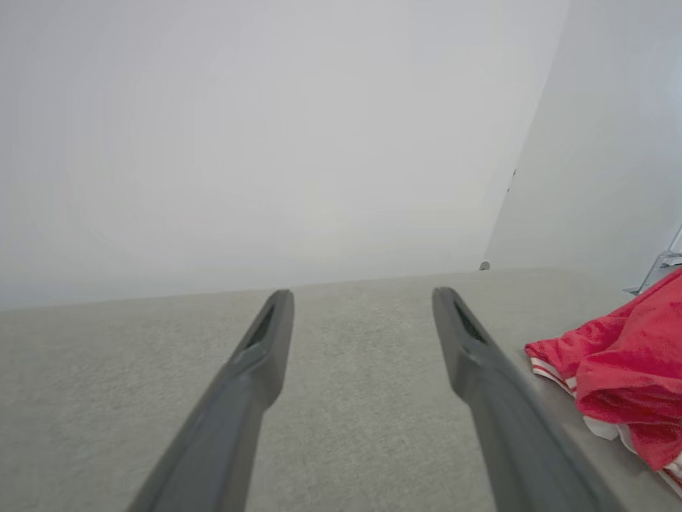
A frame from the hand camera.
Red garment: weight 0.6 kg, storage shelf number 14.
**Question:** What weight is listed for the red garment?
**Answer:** 0.6 kg

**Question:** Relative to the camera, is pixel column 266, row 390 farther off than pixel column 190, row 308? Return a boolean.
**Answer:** False

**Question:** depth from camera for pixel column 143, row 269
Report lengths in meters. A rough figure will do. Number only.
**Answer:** 0.47

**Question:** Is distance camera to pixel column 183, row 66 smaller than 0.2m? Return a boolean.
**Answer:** False

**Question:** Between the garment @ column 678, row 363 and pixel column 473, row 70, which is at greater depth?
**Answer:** pixel column 473, row 70

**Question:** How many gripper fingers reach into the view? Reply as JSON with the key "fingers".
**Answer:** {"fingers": 2}

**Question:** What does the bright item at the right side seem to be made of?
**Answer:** Soft fabric

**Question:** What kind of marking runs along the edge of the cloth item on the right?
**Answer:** Its ribbed edge has red and white stripes.

